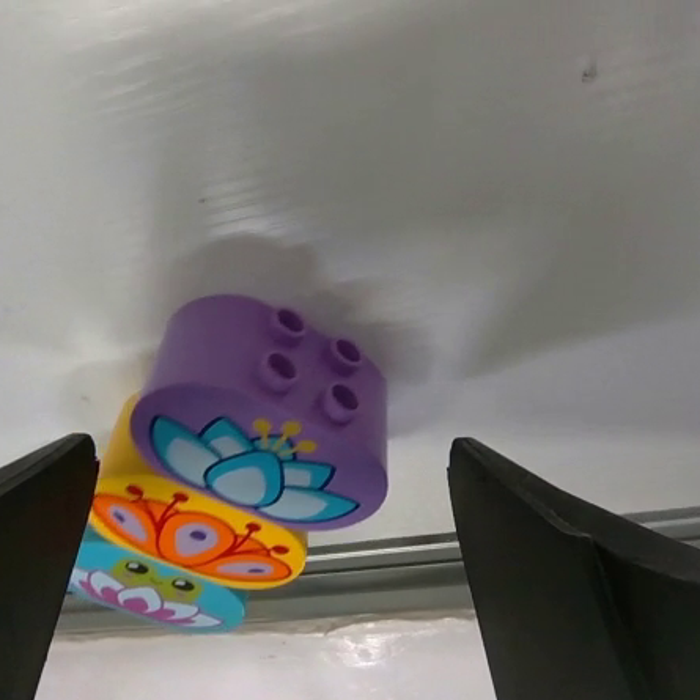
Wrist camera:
How far does the camera sit from the purple brick located at (x=260, y=409)? Roughly is fine. Don't use digits.
Five inches.

In the real world, how wide is the purple brick located at (x=260, y=409)? Roughly is fine. Don't use digits.
Two inches.

